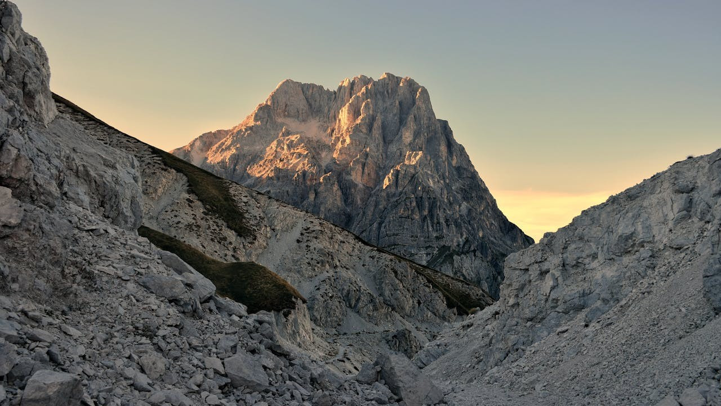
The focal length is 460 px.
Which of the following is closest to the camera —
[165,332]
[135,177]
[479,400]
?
[165,332]

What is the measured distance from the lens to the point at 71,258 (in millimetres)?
21297

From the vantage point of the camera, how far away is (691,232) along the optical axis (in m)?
35.8

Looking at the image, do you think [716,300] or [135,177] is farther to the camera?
[135,177]

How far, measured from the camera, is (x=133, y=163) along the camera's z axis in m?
68.8

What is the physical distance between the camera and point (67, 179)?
117ft

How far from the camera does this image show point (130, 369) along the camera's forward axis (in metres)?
17.3

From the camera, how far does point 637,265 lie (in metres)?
37.8

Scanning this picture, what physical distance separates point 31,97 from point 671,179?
54372 mm

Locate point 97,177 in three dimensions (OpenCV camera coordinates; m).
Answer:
(-28.52, -2.71, 49.47)

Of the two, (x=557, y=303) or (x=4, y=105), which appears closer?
(x=4, y=105)

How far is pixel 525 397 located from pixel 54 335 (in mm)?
28555

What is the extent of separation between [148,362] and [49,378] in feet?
14.4

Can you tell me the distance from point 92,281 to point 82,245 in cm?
257

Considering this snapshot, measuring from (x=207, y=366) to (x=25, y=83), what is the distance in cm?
3032

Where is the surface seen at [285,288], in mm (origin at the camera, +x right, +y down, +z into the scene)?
(-12897, 14843, 78938)

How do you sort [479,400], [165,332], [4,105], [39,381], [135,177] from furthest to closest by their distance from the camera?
[135,177] → [479,400] → [4,105] → [165,332] → [39,381]

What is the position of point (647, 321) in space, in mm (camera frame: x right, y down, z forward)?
(19024, 7822, 30281)

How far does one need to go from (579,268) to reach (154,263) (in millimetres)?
37082

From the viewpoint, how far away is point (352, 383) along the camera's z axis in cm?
2662

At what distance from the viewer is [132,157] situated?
70000mm

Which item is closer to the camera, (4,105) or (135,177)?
(4,105)

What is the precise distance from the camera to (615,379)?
89.1 feet
